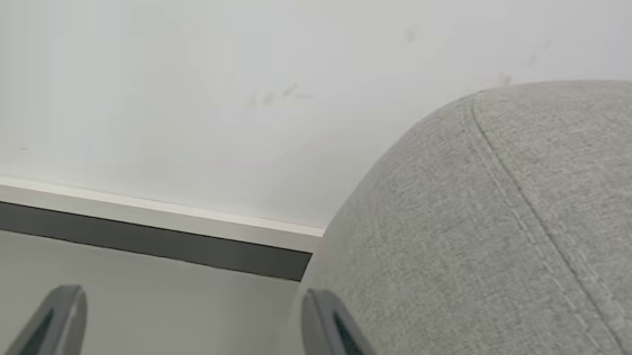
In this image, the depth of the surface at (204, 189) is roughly 23 inches.
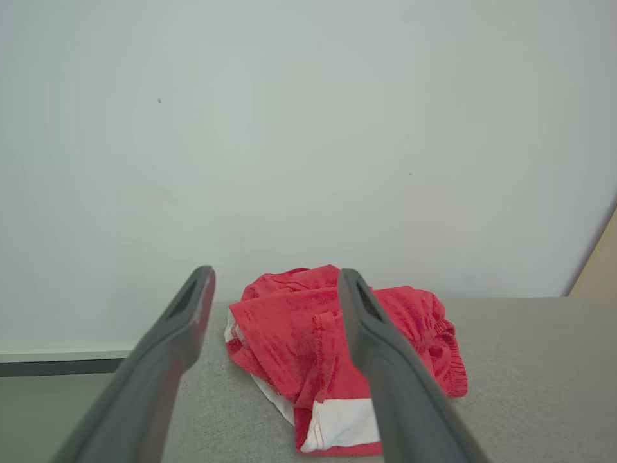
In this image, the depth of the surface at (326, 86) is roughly 25 inches.
